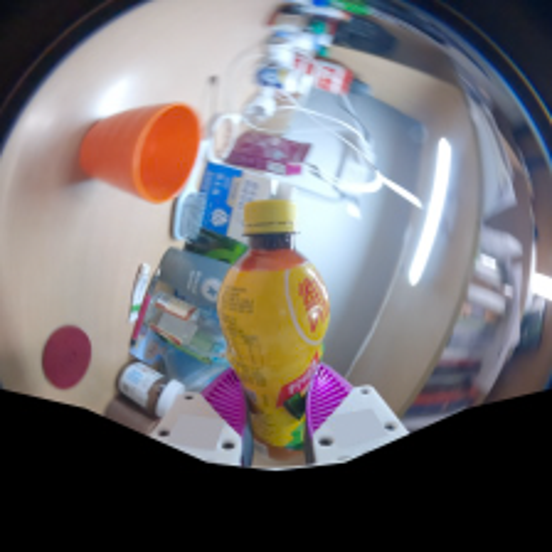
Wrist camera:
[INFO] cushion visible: False.
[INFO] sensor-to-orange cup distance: 0.090 metres.
